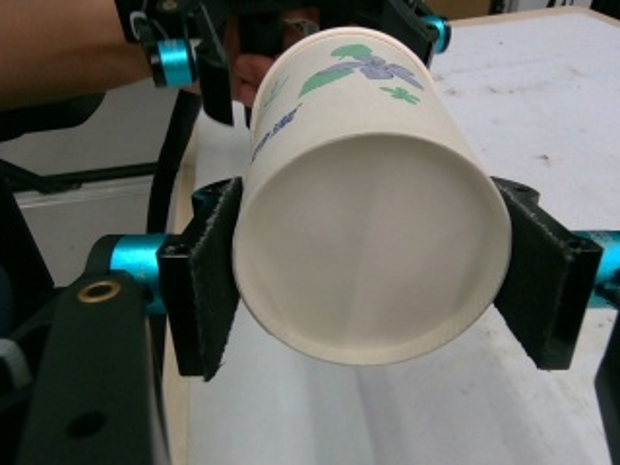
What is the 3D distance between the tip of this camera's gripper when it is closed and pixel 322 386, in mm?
101

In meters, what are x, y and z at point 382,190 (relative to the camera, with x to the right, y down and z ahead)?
(0.014, -0.008, 0.078)

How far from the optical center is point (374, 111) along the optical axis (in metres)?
0.08

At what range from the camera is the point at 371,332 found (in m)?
0.09

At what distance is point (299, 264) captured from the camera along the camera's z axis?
84mm

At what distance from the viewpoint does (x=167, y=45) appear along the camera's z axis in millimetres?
149

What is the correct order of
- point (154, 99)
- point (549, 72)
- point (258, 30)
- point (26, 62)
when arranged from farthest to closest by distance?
point (154, 99), point (549, 72), point (26, 62), point (258, 30)

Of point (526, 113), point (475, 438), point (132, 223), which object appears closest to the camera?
point (475, 438)

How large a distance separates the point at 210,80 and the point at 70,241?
1271mm

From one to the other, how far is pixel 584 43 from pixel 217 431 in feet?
1.77

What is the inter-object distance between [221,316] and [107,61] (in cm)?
28.2

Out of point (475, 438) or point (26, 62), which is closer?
point (475, 438)

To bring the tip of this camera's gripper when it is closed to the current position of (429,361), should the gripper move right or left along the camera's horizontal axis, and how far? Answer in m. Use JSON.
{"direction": "right", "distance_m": 0.042}

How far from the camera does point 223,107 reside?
145 mm

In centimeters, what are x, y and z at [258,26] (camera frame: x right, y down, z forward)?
(-2.5, -10.1, 20.7)

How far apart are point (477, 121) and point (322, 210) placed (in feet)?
1.06

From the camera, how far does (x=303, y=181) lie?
77 millimetres

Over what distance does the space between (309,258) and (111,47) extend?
0.28 meters

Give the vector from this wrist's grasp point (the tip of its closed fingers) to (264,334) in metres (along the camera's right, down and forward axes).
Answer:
(-0.036, 0.045, 0.103)

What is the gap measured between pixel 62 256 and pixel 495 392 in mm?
1258

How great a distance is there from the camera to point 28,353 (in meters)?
0.07

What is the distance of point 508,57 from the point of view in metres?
0.45

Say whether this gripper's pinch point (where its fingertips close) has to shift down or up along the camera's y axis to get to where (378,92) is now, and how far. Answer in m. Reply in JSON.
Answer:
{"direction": "up", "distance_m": 0.035}

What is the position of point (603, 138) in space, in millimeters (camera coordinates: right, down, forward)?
(230, -74, 318)

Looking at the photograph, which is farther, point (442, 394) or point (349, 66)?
point (442, 394)

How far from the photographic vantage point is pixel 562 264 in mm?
70

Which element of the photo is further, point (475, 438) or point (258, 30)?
point (258, 30)
